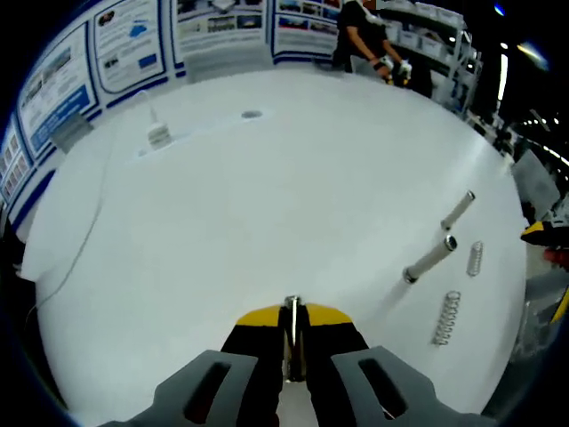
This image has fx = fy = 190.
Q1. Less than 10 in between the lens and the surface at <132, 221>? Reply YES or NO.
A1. YES

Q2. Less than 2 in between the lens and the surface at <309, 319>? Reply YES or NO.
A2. NO

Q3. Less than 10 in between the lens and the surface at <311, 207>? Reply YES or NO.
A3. YES

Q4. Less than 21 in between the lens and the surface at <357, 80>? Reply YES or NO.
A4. NO

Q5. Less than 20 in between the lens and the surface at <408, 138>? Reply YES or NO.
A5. YES

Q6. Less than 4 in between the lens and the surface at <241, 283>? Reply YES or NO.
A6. NO

